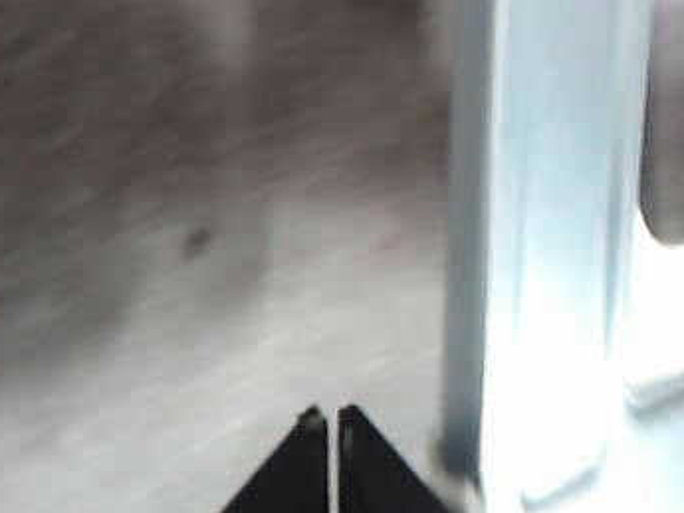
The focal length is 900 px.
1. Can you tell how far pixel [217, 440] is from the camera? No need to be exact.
Maybe 6 inches.
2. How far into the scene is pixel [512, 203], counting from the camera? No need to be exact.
Depth: 5 inches.
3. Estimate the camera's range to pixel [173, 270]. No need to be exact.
5 inches.
